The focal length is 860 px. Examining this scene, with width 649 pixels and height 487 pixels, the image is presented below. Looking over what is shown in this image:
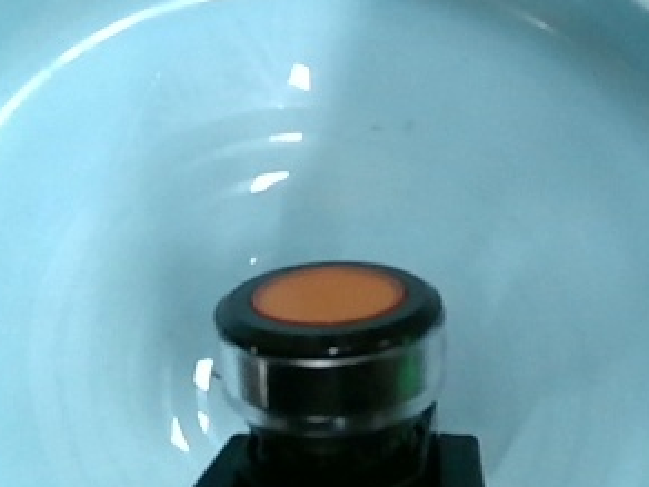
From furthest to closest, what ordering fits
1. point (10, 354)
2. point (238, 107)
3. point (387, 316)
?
point (10, 354) → point (238, 107) → point (387, 316)

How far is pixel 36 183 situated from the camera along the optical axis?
0.155 meters

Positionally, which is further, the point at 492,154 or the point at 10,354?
the point at 10,354

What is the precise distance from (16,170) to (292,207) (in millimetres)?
48

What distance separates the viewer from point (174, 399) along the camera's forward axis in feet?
0.551

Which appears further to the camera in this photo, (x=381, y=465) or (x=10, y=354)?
(x=10, y=354)

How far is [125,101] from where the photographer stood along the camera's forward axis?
0.148 meters

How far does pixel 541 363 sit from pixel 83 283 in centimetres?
8.5

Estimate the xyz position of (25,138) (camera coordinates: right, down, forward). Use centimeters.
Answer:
(-5.1, -1.8, 15.1)

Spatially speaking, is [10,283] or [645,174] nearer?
[645,174]

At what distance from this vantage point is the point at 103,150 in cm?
15.2

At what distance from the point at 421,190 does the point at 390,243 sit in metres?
0.011

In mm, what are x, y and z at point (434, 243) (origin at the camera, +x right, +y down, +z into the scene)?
(20, 0, 152)

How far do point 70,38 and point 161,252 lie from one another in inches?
1.58

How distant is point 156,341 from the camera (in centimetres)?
16.4

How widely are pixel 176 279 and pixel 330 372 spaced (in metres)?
0.051

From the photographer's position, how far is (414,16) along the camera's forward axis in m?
0.136

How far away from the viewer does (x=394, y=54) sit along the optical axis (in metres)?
0.140

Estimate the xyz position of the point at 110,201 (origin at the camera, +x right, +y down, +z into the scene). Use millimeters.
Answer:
(-37, -8, 155)

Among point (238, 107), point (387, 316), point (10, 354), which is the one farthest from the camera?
point (10, 354)

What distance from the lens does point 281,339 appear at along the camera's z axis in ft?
0.394

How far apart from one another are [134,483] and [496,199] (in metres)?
0.090

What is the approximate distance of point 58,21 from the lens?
0.140m
